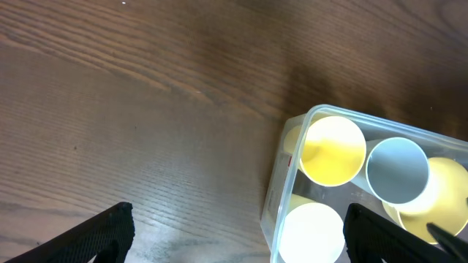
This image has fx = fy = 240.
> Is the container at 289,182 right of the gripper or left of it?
Right
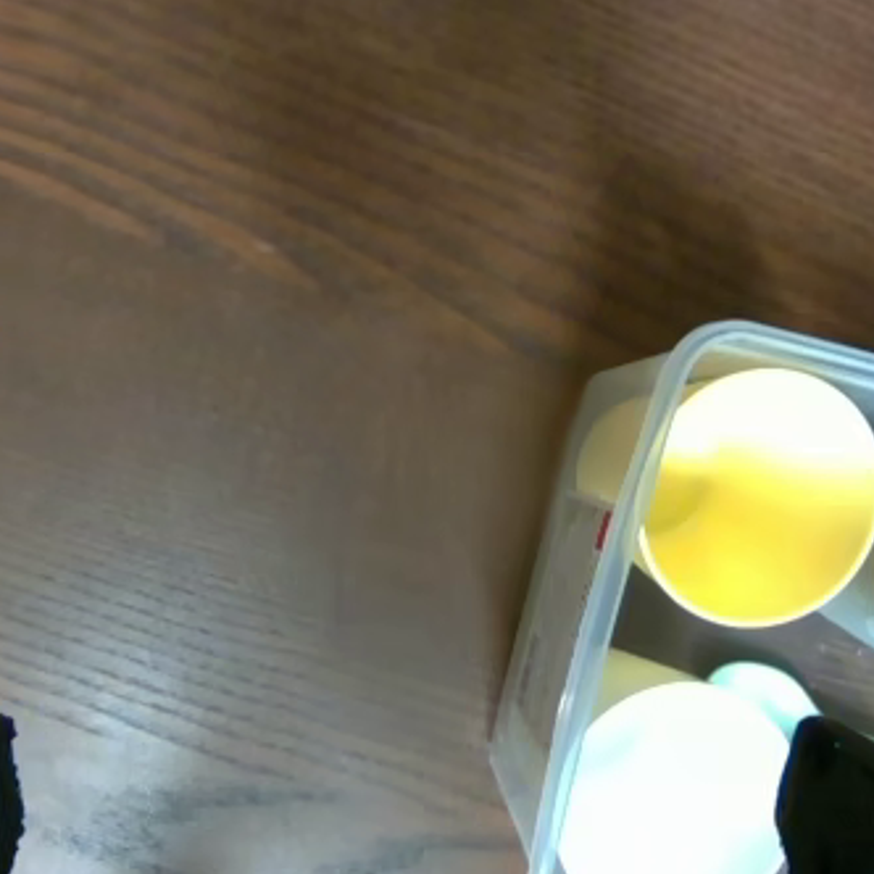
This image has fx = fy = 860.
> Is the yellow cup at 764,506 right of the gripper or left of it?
Right
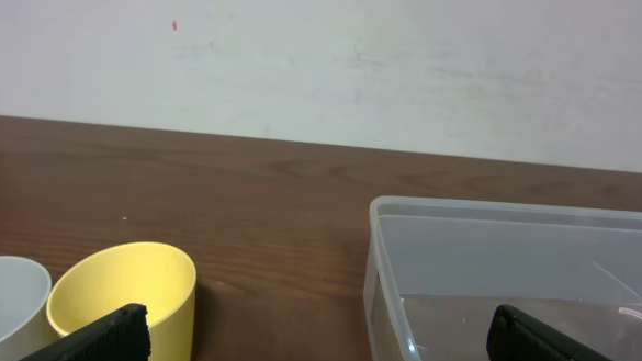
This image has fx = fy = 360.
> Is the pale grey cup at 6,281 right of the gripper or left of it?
Left
